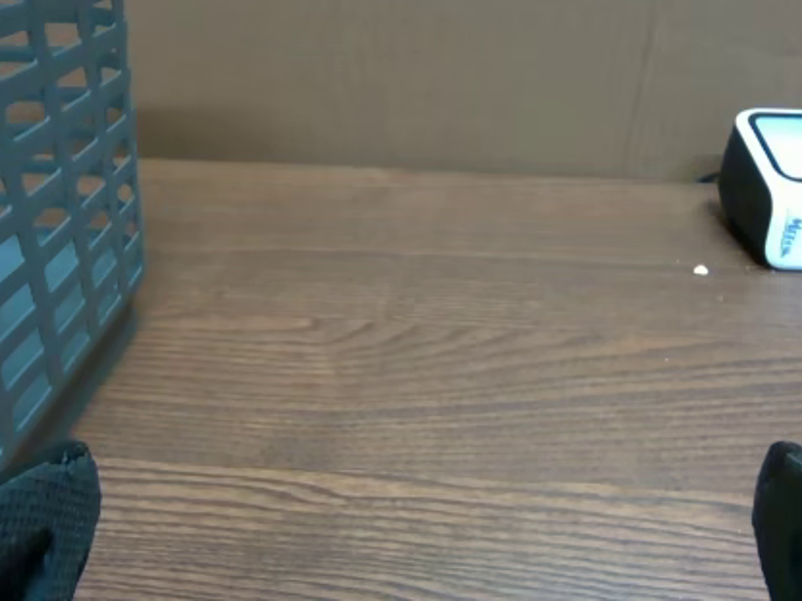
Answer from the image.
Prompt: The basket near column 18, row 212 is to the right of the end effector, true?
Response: Nope

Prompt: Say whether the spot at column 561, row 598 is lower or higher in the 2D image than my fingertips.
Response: Lower

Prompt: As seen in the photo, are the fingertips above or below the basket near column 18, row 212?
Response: Below

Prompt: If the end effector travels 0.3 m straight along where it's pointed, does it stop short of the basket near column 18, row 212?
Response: Nope

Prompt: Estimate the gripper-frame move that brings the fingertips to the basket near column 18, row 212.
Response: Left 0.160 m, down 0.022 m and forward 0.160 m

